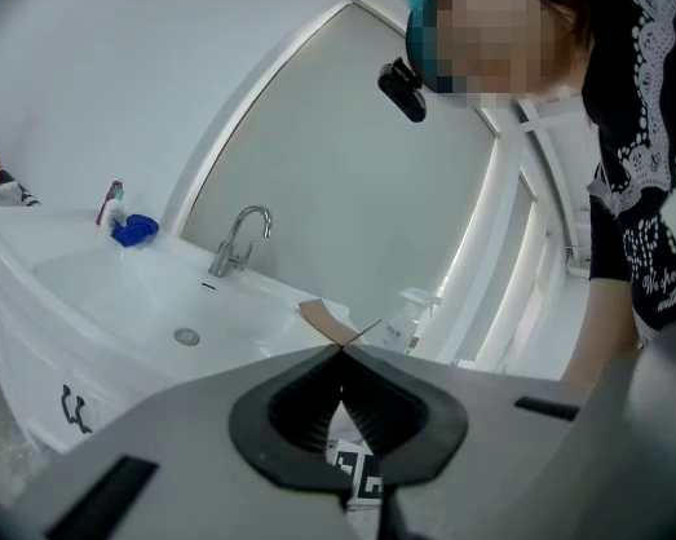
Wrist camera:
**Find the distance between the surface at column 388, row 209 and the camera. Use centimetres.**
approx. 101.5 centimetres

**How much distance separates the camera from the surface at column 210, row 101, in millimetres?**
approx. 473 millimetres

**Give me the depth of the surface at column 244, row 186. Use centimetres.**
approx. 74.9 centimetres

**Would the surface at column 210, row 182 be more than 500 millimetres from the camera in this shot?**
yes

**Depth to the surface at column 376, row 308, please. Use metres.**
approx. 1.153 metres

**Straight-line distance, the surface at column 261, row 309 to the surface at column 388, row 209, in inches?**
approx. 31.9 inches

